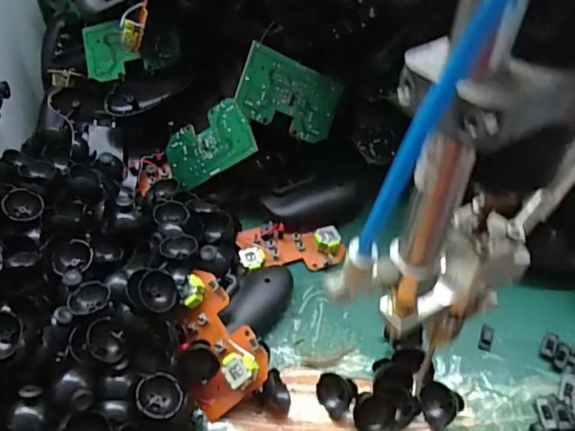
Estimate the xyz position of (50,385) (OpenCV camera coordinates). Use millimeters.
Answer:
(-143, 102, 278)

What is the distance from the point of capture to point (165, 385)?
30.6 centimetres

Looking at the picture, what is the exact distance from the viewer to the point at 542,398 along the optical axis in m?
0.34

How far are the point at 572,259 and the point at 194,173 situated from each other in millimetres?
307

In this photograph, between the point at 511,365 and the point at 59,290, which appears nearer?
the point at 59,290

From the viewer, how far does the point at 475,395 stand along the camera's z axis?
340mm

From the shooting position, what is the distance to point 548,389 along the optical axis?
0.34 meters

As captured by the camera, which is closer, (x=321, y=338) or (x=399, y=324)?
(x=399, y=324)

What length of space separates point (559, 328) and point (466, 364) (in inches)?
2.95

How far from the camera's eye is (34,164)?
0.38m

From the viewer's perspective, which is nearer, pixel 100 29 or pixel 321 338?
pixel 321 338

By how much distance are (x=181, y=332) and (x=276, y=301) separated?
79mm

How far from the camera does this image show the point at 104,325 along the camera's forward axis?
308mm

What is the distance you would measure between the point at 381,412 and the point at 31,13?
0.53m

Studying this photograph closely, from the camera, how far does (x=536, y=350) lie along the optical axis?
363mm

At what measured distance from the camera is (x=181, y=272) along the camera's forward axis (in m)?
0.34

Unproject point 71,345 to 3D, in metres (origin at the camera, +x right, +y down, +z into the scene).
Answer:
(-0.136, 0.081, 0.292)

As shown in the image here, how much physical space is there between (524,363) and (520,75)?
295 millimetres

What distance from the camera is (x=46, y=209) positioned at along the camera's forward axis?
1.132ft

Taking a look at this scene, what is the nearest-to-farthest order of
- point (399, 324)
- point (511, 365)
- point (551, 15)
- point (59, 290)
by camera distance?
point (551, 15) → point (399, 324) → point (59, 290) → point (511, 365)

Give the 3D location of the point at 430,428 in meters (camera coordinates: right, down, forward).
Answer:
(0.087, 0.134, 0.323)

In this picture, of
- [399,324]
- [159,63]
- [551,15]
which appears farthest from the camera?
[159,63]

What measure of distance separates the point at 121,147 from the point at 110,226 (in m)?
0.14
